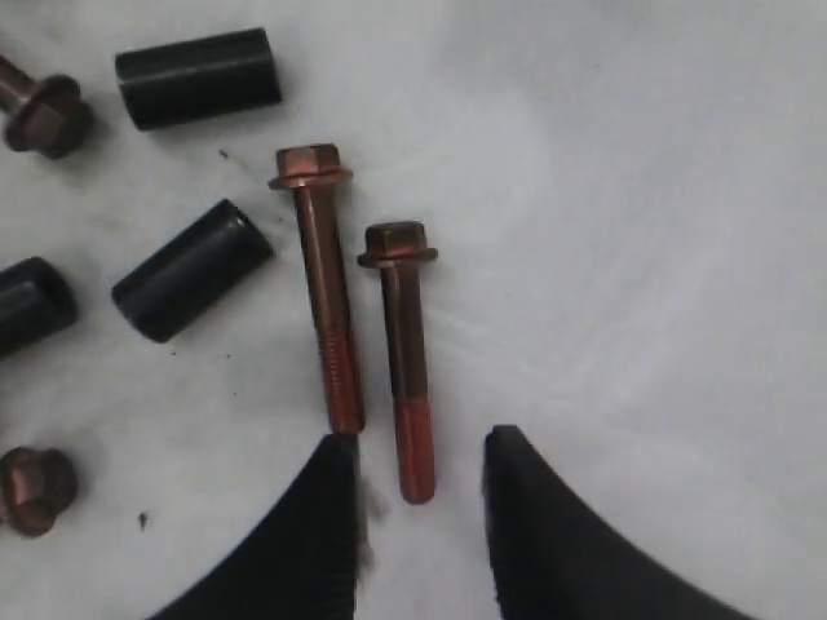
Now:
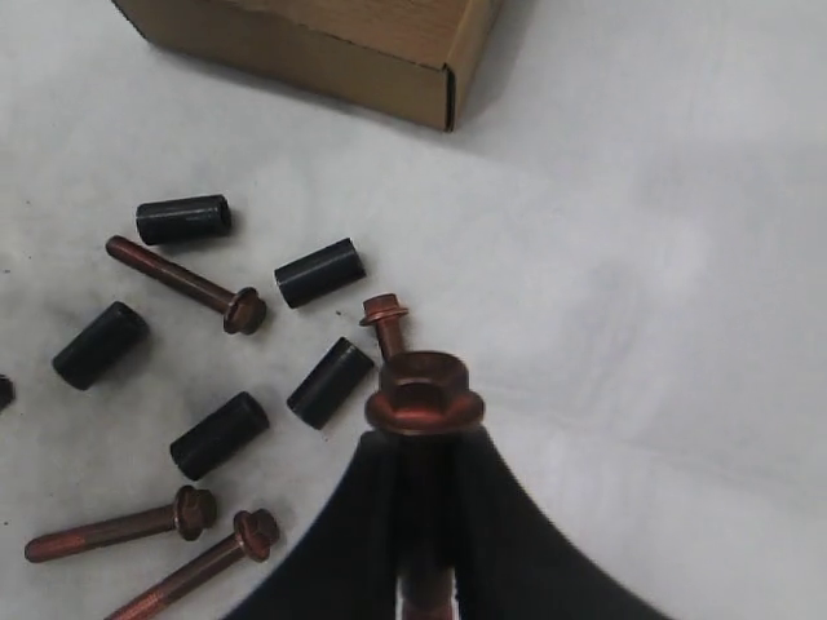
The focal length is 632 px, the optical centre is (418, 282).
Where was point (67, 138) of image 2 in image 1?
out of view
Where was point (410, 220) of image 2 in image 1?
[370, 23]
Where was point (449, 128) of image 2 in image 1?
out of view
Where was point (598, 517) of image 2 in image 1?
hidden
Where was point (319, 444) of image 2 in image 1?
[163, 359]
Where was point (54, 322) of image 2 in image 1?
out of view
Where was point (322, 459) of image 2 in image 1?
[164, 381]
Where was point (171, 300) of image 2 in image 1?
out of view
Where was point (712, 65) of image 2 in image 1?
out of view
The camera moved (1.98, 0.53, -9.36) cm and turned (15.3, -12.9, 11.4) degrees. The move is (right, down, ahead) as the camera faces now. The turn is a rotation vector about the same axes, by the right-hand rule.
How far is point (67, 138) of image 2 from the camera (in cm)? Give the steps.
Match in image 1: out of view, so can't triangulate
Depth by eye ≈ 27.0 cm
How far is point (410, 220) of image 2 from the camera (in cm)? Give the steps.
Match in image 1: (370, 23)
Lens distortion: small
With the camera's turn undone = (370, 23) rotated by (-15.3, 12.9, -11.4) degrees = (480, 204)
Disparity in x = 480 - 410 = 70 px
Pixels from centre = 480 - 418 = 62 px
Depth = (focal length × move right - pixels from centre × move ahead) / disparity = (632 × 1.98 - 62 × (-9.36)) / 70 = (1251.36 - (-580.32)) / 70 = 1831.68 / 70 = 26.2 cm
